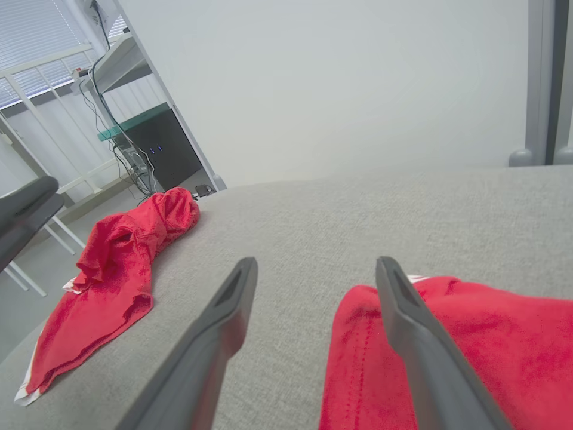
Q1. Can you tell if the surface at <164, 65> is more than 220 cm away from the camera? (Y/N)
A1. N

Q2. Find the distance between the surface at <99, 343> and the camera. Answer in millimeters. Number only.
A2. 286

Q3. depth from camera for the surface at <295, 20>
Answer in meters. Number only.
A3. 0.644

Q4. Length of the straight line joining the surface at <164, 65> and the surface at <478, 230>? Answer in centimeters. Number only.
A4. 103.6

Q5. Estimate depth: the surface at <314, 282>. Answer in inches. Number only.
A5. 9.0

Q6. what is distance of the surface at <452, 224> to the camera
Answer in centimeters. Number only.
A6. 22.6

